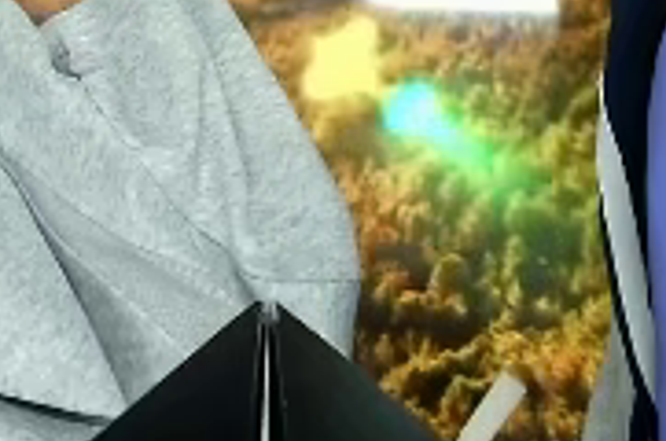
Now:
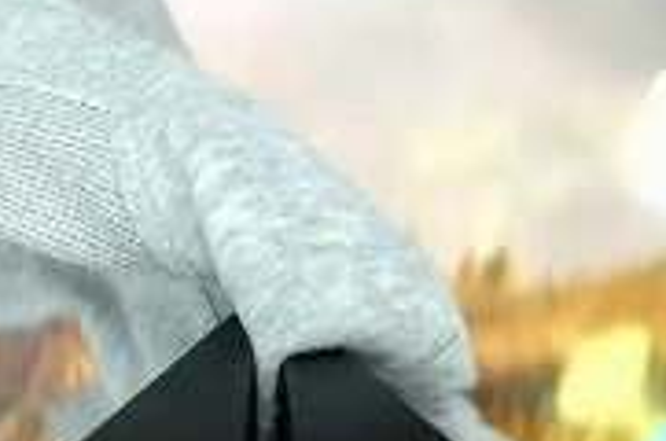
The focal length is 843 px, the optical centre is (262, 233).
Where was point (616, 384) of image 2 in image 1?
[350, 75]
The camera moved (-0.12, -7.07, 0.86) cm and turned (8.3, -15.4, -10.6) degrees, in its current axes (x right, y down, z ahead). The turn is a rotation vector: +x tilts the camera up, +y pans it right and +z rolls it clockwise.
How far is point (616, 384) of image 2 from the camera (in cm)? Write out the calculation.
Same point in image 1: (350, 75)
Lens distortion: small
Corrected for the turn = (350, 75) rotated by (-8.3, 15.4, 10.6) degrees = (606, 234)
Parallax in y = 234 − 384 = -150 px
Pixels from centre = 234 − 233 = 1 px
Depth = (focal length × move down − pixels from centre × move ahead) / parallax = (843 × (-7.07) − 1 × 0.86) / (-150) = (-5960.01 − 0.86) / (-150) = -5960.87 / (-150) = 39.7 cm
